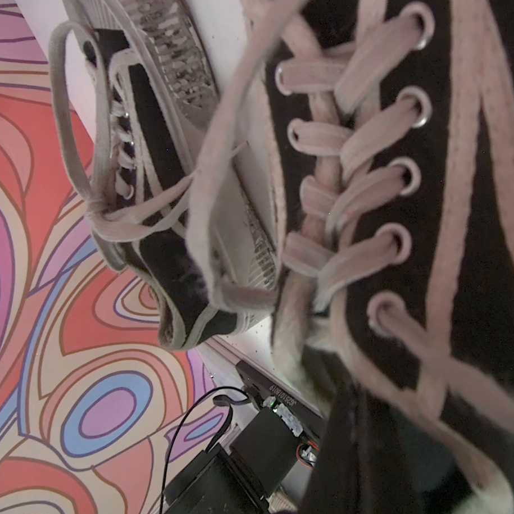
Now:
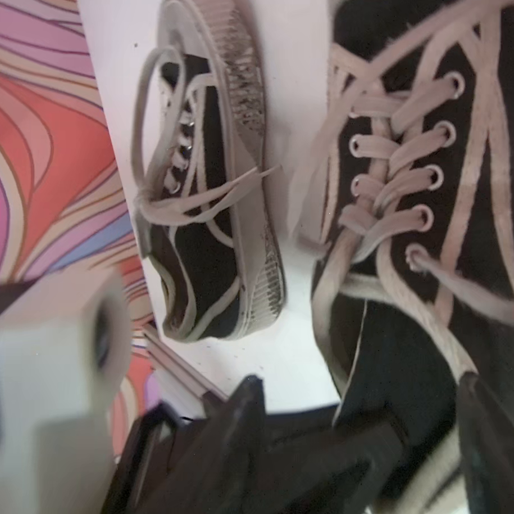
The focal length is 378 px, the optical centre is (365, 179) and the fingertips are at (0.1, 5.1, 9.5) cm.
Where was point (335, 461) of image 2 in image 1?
out of view
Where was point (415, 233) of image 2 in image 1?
[385, 272]
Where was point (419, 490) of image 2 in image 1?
out of view
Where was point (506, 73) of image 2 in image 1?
out of view
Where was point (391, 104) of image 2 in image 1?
[331, 69]
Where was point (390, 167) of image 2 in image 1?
[342, 167]
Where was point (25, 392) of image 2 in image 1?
out of view
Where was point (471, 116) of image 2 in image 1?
[450, 75]
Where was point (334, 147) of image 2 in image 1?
[271, 138]
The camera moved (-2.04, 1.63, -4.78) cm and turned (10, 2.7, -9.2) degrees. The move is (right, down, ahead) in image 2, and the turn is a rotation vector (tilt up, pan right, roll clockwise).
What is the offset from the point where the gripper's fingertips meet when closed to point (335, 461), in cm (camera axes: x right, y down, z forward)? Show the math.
In image 1: out of view, so can't triangulate
Depth ~ 13.8 cm
Right of the camera ~ -1.0 cm
Down from the camera ~ 9.6 cm
Offset = (right, down, depth) - fingertips = (-1.0, 9.6, 13.8) - (0.1, 5.1, 9.5) = (-1.1, 4.5, 4.3) cm
If I closed now, would that point be between the fingertips? no
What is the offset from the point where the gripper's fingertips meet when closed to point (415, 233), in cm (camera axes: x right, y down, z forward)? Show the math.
In image 1: (385, 272)
Lens distortion: small
Without the rotation = (385, 272) rotated by (-10, -2.7, 9.2) degrees = (346, 346)
Disparity in y = 346 - 233 = 113 px
Pixels from centre = 346 - 179 = 167 px
Depth = (focal length * move down - pixels from centre * move ahead) / disparity = (378 * 1.63 - 167 * (-4.78)) / 113 = (616.14 - (-798.26)) / 113 = 1414.4 / 113 = 12.5 cm
Right of the camera = (x - centre x) * depth / focal length = (415 - 365) * 12.5 / 378 = 1.7 cm
Down from the camera = (y - centre y) * depth / focal length = (233 - 179) * 12.5 / 378 = 1.8 cm
Offset = (right, down, depth) - fingertips = (1.7, 1.8, 12.5) - (0.1, 5.1, 9.5) = (1.6, -3.3, 3.0) cm
If I closed now, would that point be between the fingertips? no
